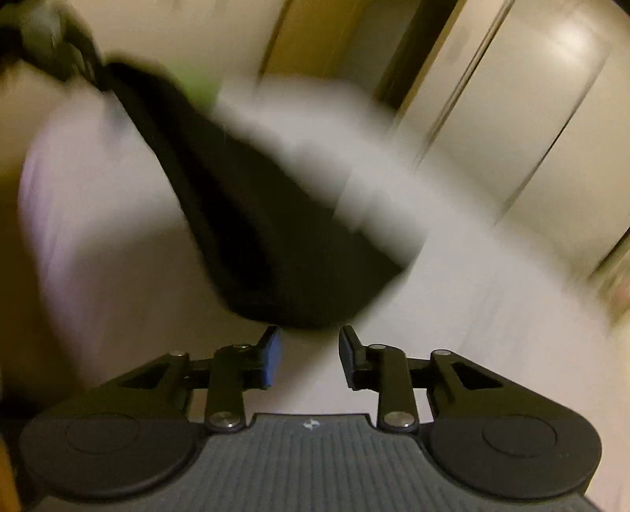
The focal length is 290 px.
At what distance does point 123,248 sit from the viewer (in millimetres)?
400

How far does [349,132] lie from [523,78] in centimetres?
138.3

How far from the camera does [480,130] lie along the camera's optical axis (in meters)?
1.573

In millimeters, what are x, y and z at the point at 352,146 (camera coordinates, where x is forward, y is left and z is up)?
(953, -136, 425)

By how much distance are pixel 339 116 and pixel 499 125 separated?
3.907ft

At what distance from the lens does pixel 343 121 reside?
1109 millimetres

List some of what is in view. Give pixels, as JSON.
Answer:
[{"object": "blurred white cloth", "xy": [353, 181]}]

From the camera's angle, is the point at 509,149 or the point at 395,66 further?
the point at 395,66

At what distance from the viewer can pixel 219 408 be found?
0.199ft

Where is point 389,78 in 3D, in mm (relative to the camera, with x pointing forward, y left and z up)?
(2567, -809, 2018)

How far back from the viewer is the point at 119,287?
358 mm

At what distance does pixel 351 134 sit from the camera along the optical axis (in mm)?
1032

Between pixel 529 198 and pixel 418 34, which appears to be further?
pixel 418 34

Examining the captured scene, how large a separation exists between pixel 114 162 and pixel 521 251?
138.3 centimetres

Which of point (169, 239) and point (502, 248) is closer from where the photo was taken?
point (169, 239)

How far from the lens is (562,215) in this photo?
1379 millimetres

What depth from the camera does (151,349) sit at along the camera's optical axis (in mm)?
324

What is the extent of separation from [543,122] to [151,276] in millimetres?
2114
